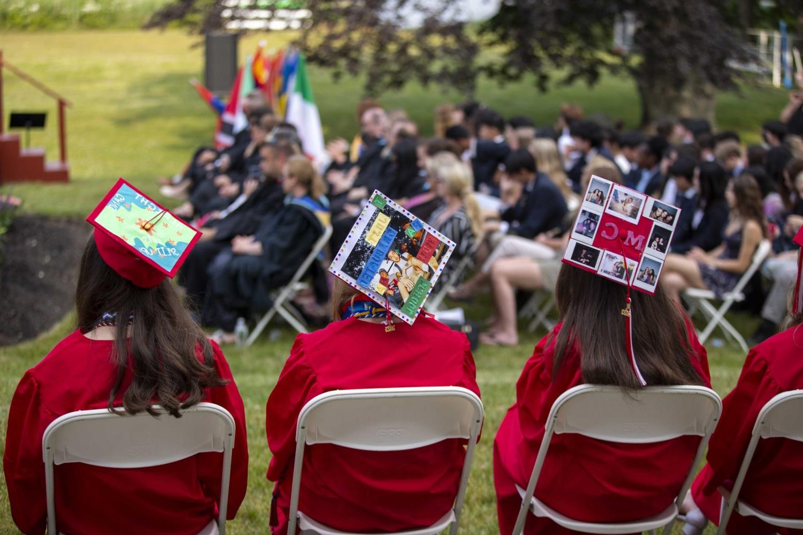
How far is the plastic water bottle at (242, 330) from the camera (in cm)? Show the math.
Edges: (241, 317), (241, 346)
Real size ≈ 24.7 cm
Apparent size = 346 - 317 = 29 px
Focal length ≈ 850 px
Distance from the camera = focal length * real size / apparent size = 850 * 24.7 / 29 = 724.0 cm
